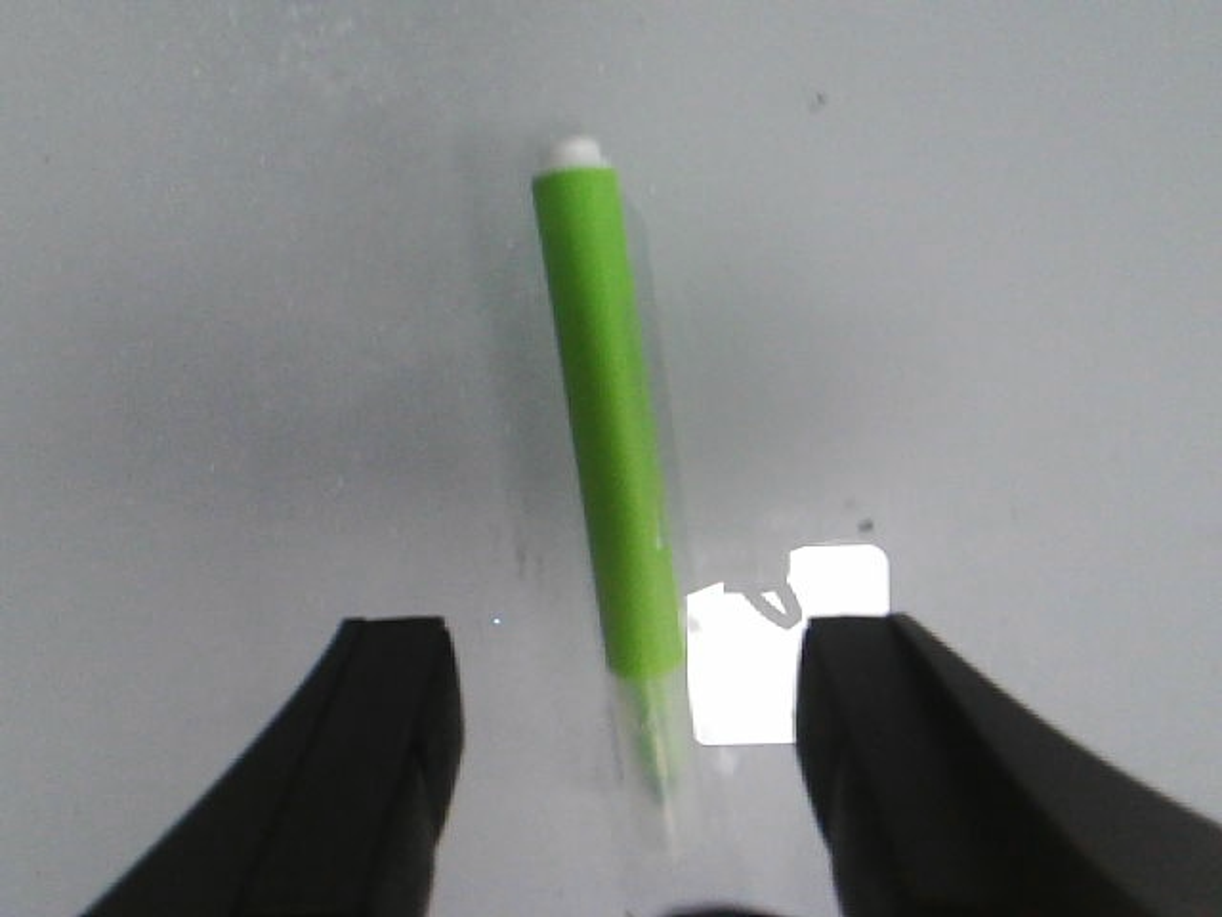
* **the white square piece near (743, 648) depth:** 19.7 centimetres.
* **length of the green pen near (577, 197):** 13.6 centimetres.
